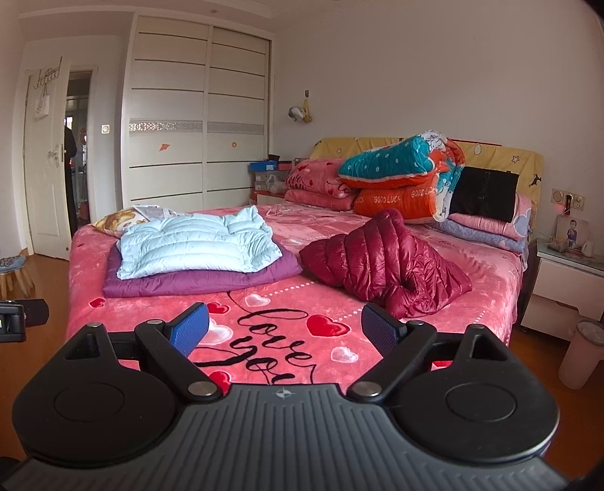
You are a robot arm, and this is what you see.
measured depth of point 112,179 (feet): 7.7
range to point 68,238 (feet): 6.6
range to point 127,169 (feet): 7.1
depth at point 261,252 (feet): 2.8
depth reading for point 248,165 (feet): 9.9
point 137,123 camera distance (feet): 6.9
